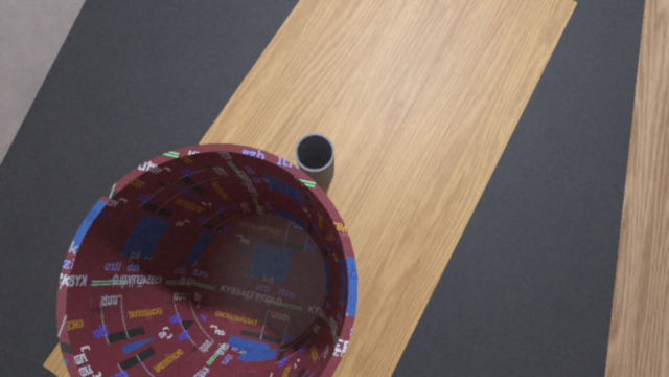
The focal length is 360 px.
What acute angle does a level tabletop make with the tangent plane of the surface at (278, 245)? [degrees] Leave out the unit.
0
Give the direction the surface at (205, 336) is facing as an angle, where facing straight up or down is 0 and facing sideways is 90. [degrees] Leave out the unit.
75
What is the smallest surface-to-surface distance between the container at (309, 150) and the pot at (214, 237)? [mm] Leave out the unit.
23
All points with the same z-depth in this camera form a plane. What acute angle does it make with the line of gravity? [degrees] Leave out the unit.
77
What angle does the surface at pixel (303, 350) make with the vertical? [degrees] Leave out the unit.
10
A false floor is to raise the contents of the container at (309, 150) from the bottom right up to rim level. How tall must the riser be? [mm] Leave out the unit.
56
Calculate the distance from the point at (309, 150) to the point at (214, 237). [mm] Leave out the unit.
120
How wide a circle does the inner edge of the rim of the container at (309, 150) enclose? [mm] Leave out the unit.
30
